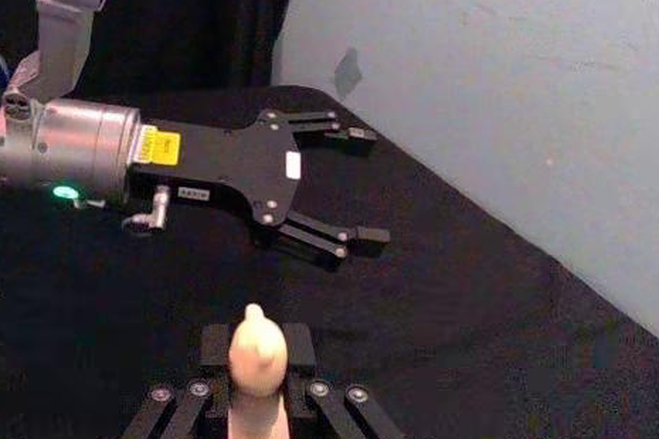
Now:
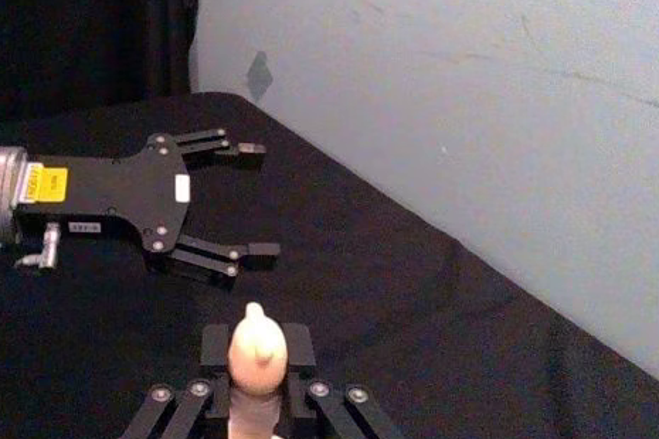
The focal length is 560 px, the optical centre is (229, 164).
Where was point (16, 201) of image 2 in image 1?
[130, 160]
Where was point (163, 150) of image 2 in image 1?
[274, 126]
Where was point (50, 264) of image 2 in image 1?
[159, 224]
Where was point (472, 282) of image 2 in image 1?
[570, 301]
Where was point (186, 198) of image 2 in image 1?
[297, 175]
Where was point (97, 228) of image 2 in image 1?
[205, 196]
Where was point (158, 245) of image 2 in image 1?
[267, 218]
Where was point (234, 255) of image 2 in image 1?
[343, 237]
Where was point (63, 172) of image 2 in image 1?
[175, 137]
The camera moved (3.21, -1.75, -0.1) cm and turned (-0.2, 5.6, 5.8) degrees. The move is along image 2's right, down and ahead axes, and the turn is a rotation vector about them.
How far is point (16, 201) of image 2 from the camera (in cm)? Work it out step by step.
In image 1: (130, 160)
Lens distortion: small
Corrected for the turn = (130, 160) rotated by (0.2, -5.6, -5.8) degrees = (72, 171)
Parallax in x = 72 - 16 = 56 px
Pixels from centre = 72 - 229 = -157 px
Depth = (focal length · move right - pixels from centre · move ahead) / parallax = (560 · 3.21 - (-157) · (-0.1)) / 56 = (1797.6 - 15.7) / 56 = 1781.9 / 56 = 31.8 cm
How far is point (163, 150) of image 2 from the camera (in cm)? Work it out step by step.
In image 1: (274, 126)
Lens distortion: small
Corrected for the turn = (274, 126) rotated by (0.2, -5.6, -5.8) degrees = (215, 123)
Parallax in x = 215 - 163 = 52 px
Pixels from centre = 215 - 229 = -14 px
Depth = (focal length · move right - pixels from centre · move ahead) / parallax = (560 · 3.21 - (-14) · (-0.1)) / 52 = (1797.6 - 1.4) / 52 = 1796.2 / 52 = 34.5 cm
